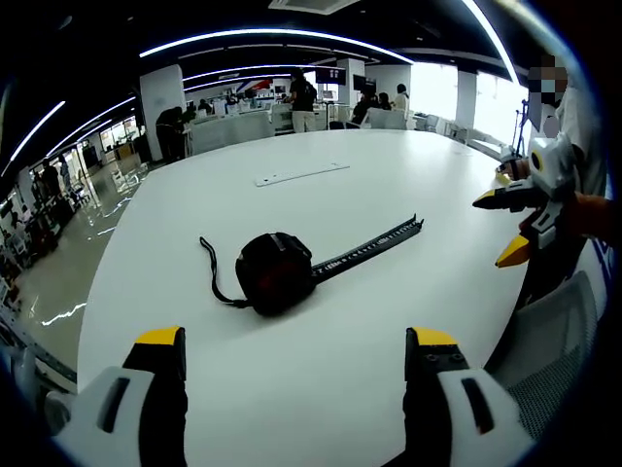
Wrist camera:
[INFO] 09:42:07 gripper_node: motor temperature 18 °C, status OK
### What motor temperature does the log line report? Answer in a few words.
18 °C

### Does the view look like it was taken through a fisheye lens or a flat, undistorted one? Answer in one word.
Fisheye

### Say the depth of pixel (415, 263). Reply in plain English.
The z-distance from the camera to pixel (415, 263) is 11.3 in.

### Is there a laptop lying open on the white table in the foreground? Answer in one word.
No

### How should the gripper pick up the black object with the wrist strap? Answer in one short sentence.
Grip it firmly by the sides of its body, keeping clear of the strap and the extended blade.

